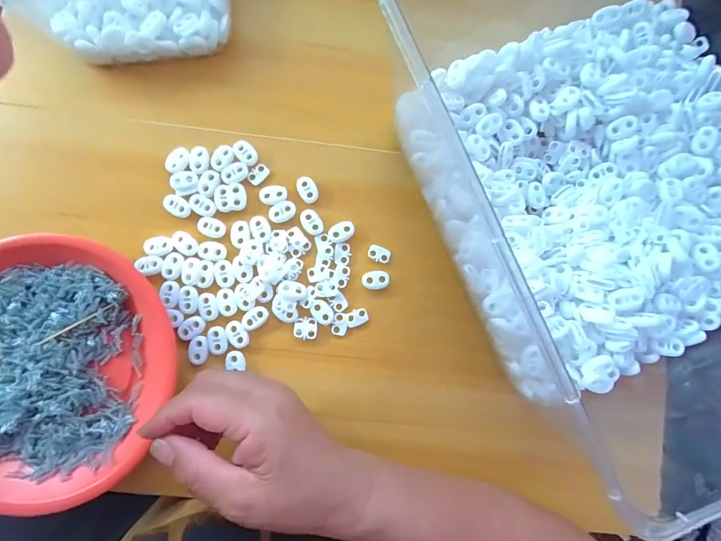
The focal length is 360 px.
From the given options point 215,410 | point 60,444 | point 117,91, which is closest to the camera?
point 215,410

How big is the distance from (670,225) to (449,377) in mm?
209

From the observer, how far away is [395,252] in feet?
0.984

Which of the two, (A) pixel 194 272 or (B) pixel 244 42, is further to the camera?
(B) pixel 244 42

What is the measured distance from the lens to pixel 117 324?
284mm

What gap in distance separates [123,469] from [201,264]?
0.523 ft

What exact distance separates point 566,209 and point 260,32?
30.4 centimetres

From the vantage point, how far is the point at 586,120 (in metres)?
0.290

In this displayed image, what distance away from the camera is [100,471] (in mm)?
267

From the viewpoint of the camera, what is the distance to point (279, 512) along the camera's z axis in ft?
0.626

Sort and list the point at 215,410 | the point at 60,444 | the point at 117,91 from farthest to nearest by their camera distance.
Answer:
the point at 117,91, the point at 60,444, the point at 215,410

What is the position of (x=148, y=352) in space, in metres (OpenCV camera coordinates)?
(-0.169, 0.065, 0.286)

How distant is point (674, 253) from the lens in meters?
0.266

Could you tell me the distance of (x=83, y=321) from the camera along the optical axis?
10.92 inches

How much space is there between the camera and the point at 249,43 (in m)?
0.322

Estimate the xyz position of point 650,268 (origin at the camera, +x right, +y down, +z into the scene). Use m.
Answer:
(0.209, -0.001, 0.260)

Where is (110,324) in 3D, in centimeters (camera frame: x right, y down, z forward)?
(-19.7, 4.2, 28.3)

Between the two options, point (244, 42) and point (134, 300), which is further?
point (244, 42)

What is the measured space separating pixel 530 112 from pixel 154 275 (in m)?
0.332

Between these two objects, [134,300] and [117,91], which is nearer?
[134,300]

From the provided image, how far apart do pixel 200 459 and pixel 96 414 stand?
0.145m

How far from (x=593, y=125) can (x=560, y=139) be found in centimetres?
2.6

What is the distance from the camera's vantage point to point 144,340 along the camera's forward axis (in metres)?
0.287
